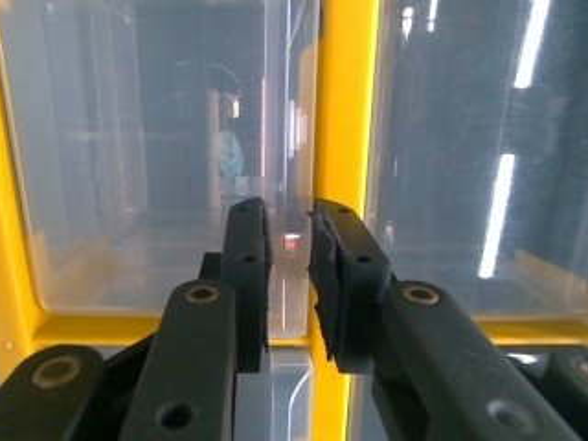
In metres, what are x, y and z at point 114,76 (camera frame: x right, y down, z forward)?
(-0.051, -0.041, 0.108)

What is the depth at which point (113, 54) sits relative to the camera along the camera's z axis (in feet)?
0.349

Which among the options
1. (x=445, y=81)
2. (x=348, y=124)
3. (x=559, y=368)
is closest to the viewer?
(x=559, y=368)

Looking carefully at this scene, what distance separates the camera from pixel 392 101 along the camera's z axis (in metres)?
0.133

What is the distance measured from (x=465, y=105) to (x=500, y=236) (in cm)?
5.2

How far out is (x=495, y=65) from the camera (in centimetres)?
13.1

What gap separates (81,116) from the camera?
0.111 meters

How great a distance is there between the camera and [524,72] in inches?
5.24

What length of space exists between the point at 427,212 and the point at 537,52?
6.0 centimetres

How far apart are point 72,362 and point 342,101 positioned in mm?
84

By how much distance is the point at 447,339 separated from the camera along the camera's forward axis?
63mm

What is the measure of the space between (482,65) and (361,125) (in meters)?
0.053

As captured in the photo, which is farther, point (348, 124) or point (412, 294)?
point (348, 124)

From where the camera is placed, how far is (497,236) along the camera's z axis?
6.11 inches

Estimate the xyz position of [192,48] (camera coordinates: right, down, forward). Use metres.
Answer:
(-0.028, -0.048, 0.108)

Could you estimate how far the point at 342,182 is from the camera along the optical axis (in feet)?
0.368

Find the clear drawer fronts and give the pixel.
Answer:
(151, 157)

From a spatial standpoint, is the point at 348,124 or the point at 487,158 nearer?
the point at 348,124
